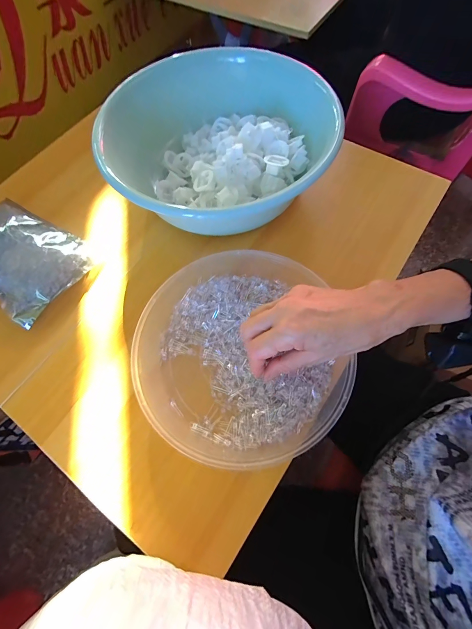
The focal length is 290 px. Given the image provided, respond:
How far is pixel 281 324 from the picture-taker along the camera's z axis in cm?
24.2

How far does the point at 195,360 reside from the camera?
0.336 meters

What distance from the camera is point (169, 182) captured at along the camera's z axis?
41.8 centimetres

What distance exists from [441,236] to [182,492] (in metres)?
1.139

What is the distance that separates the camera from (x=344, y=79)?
76.2cm

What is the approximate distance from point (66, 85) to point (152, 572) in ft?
3.484

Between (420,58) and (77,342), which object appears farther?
(420,58)

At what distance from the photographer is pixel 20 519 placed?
75.3 cm

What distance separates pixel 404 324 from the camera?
0.238 meters

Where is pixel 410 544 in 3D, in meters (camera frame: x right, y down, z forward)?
(0.176, 0.233, 0.291)

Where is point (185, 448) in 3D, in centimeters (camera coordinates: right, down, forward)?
(-4.7, 12.5, 26.8)

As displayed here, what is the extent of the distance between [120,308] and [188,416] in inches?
6.32

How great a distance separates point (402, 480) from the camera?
323mm

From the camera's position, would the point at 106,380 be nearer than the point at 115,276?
Yes

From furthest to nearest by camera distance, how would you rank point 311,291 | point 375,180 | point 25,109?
point 25,109 → point 375,180 → point 311,291

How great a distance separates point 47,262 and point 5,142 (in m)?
0.617

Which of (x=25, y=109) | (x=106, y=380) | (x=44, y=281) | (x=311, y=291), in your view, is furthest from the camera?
(x=25, y=109)

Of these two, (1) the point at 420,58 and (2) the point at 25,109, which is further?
(1) the point at 420,58

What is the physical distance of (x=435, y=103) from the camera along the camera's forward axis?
0.580 m

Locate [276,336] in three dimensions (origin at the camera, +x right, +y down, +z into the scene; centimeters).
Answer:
(3.5, 1.9, 24.5)

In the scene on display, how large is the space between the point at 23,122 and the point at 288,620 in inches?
41.81

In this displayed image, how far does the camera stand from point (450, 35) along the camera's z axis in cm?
82.7

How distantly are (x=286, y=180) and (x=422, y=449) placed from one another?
0.373 metres
